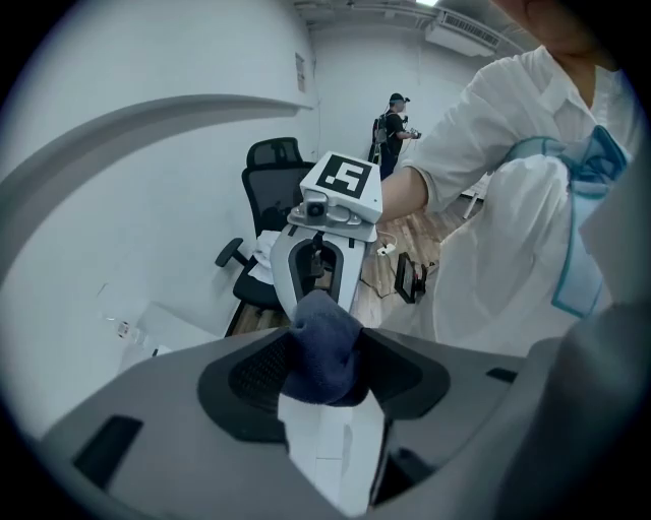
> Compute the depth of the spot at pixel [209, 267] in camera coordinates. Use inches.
Close to 32.7 inches.
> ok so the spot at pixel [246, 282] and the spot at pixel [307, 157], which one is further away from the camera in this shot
The spot at pixel [307, 157] lies farther out.
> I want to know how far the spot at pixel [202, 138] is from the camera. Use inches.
23.3 inches or so.
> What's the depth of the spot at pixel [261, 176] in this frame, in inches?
Around 32.1 inches.
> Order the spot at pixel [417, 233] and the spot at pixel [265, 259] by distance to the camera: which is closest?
The spot at pixel [265, 259] sits closer.
